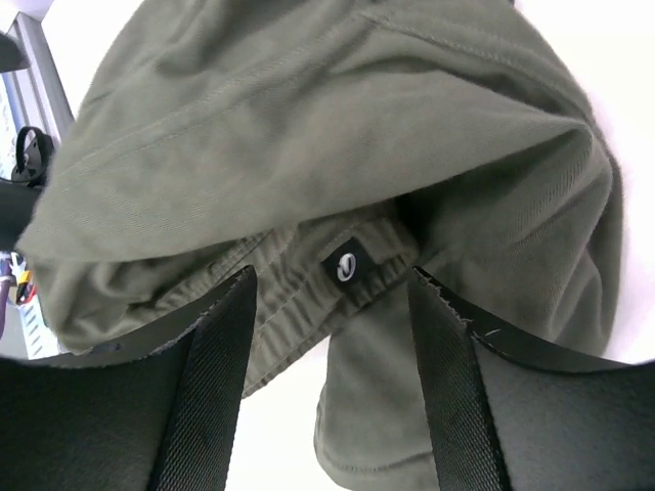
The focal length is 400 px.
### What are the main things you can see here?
Grey-green garment, white surface, two black gripper fingers

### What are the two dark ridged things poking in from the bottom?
Gripper fingers

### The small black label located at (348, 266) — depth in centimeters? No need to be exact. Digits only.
15

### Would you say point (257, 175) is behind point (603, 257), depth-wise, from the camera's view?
nope

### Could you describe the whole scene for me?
A crumpled grey-green garment lies on a white surface, with two dark ridged gripper fingers reaching in from the bottom of the view. Along the left edge there is some background clutter, including a black object and a few colourful items.

